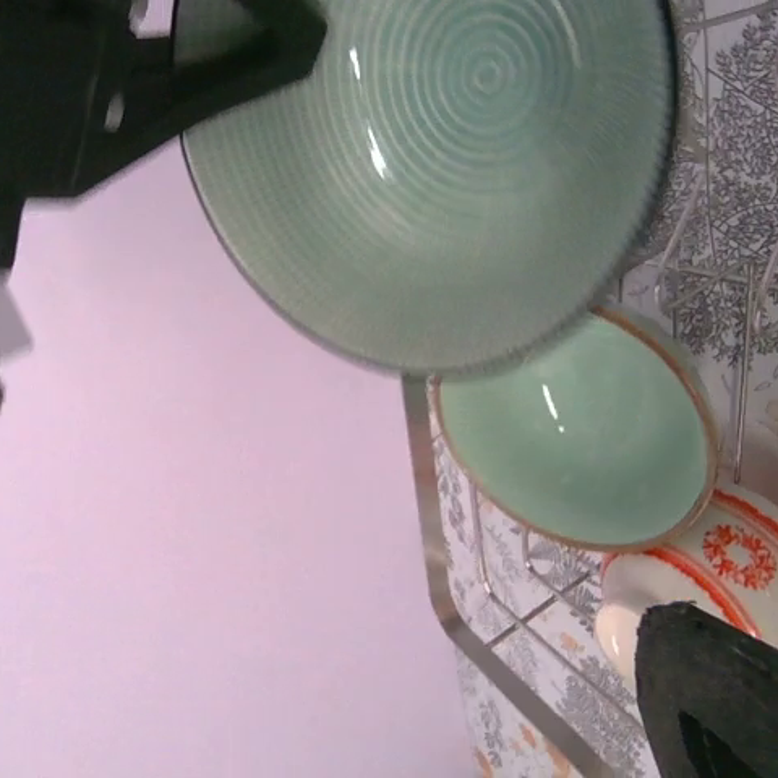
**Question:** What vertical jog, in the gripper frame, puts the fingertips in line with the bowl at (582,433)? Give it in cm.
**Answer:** 8.4 down

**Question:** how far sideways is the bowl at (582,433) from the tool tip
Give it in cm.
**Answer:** 13.0 to the right

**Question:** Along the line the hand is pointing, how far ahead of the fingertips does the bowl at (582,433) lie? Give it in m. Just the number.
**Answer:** 0.214

